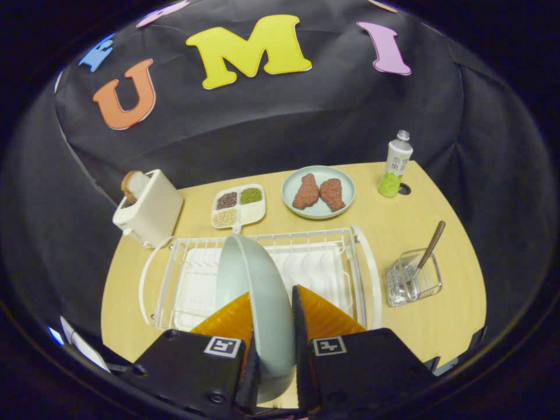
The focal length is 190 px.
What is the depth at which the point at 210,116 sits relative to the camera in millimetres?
525

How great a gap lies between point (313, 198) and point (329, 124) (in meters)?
0.33

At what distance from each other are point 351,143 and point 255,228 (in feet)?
1.70

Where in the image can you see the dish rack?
[368,274]

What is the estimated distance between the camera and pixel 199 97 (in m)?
0.45

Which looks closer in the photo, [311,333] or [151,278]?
[311,333]

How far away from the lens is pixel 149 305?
35.1cm

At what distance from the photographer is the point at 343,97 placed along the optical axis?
1.627 feet

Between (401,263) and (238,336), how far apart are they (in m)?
0.32

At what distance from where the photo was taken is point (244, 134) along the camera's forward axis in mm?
599

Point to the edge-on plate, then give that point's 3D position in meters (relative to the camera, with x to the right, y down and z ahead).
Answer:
(257, 291), at (-0.012, 0.051, 0.093)

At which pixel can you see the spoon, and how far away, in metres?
[429, 248], 0.225 metres

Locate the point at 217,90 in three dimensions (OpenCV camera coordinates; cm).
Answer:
(-19.5, -43.5, 44.7)

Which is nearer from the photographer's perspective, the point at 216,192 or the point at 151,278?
the point at 151,278

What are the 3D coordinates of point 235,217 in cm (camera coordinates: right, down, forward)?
(-12.0, 2.2, 50.2)

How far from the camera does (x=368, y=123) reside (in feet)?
1.89

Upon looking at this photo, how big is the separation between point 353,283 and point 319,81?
2.132ft

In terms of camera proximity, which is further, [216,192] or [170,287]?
[216,192]

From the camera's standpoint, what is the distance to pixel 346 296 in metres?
0.32

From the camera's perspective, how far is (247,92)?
471 mm
